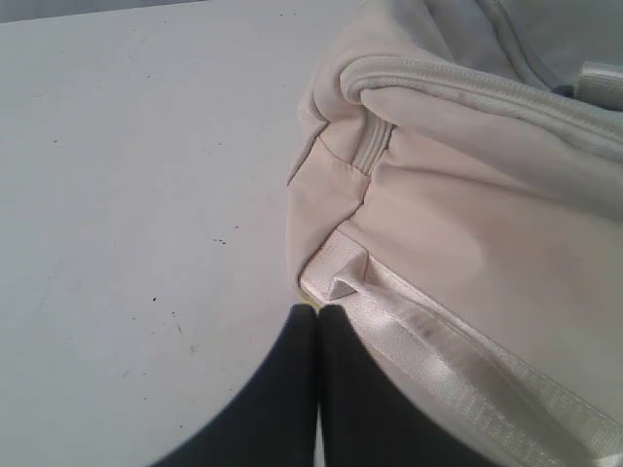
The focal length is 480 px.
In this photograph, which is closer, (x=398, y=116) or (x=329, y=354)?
(x=329, y=354)

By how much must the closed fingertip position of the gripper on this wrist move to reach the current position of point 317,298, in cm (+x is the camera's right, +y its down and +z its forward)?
(0.3, 1.9, 16.4)

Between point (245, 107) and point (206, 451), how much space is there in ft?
1.40

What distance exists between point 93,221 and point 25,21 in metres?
0.47

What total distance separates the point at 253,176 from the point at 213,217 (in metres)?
0.05

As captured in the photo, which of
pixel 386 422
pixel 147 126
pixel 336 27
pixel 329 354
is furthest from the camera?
pixel 336 27

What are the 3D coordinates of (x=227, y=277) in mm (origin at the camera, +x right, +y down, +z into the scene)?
(-53, 43, 308)

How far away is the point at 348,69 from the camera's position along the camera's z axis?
198mm

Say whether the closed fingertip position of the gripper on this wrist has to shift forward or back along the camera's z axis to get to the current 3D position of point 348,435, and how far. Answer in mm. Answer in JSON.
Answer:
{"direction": "back", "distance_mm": 53}

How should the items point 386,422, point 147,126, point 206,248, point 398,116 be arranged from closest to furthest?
point 386,422
point 398,116
point 206,248
point 147,126

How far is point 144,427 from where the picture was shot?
24.0cm

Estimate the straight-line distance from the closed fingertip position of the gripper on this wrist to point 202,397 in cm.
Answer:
15.6

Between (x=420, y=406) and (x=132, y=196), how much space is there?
259mm

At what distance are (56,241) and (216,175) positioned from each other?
0.12m

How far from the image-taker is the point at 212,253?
1.065ft

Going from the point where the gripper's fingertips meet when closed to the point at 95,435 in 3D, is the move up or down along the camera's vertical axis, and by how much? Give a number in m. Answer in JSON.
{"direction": "down", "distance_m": 0.078}

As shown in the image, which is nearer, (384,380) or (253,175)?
(384,380)

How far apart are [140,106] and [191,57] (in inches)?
4.18

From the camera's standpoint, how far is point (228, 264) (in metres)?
0.32

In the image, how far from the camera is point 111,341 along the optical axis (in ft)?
0.91

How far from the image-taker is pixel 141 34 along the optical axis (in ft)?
1.97

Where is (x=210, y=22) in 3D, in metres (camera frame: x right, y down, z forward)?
(-0.127, -0.241, 0.616)

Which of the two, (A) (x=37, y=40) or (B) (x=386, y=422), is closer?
(B) (x=386, y=422)

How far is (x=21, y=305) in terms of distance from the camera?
301 mm

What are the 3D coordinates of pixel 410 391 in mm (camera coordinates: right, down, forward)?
(51, 91, 245)

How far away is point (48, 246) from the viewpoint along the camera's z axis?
33.8 centimetres

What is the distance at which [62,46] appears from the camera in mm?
590
